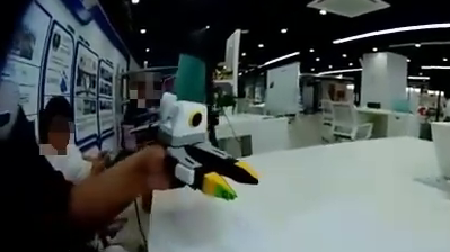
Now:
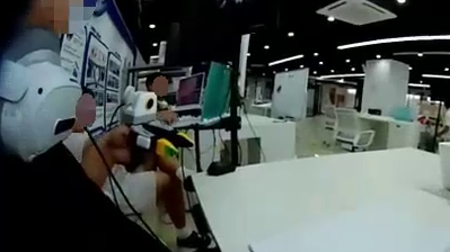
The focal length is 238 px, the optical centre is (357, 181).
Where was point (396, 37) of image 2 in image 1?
[391, 28]
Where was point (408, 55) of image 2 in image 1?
[405, 47]
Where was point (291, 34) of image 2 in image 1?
[284, 30]
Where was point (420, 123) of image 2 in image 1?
[419, 114]
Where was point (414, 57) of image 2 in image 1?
[411, 49]
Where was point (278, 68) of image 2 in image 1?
[273, 65]
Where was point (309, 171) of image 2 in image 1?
[283, 164]
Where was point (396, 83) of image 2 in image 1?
[394, 76]
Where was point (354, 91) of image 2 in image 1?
[353, 86]
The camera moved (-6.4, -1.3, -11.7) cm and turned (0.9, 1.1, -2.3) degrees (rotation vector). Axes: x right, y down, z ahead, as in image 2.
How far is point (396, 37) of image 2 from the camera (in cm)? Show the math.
Match in image 1: (391, 28)
Lens distortion: too large to triangulate
Depth by eye: about 421.9 cm
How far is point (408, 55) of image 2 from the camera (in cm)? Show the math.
Match in image 1: (405, 47)
Lens distortion: too large to triangulate
Depth by eye: about 543.9 cm
